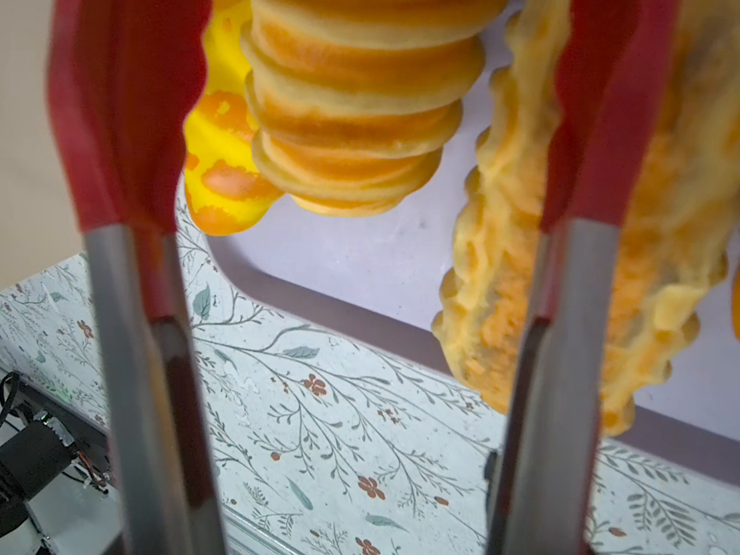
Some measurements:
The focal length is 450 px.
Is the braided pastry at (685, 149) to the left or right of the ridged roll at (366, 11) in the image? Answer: right
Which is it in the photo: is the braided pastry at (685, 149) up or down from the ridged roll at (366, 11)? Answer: down
